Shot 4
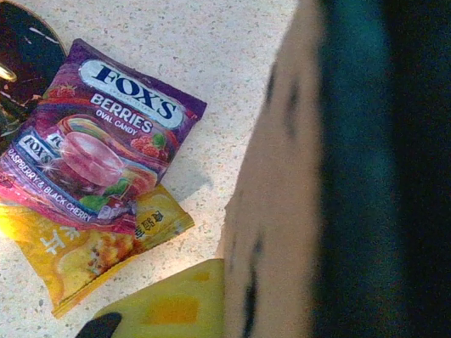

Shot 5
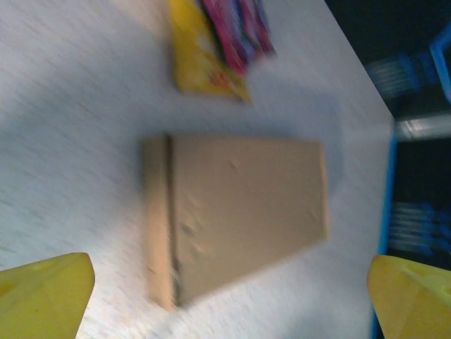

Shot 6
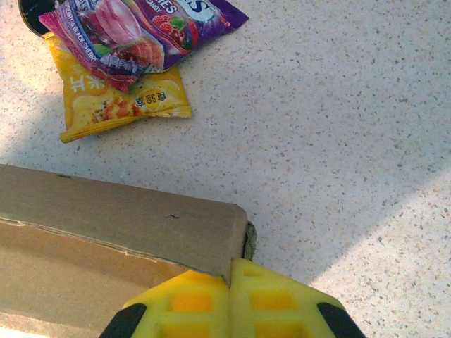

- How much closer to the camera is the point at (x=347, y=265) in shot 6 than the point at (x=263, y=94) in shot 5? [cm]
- 18.3 cm
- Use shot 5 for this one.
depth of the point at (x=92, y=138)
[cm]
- 25.0 cm
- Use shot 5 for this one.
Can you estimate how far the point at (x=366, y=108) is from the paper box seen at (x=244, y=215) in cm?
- 56.2 cm
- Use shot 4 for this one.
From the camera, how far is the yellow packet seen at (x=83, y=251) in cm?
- 27.3 cm
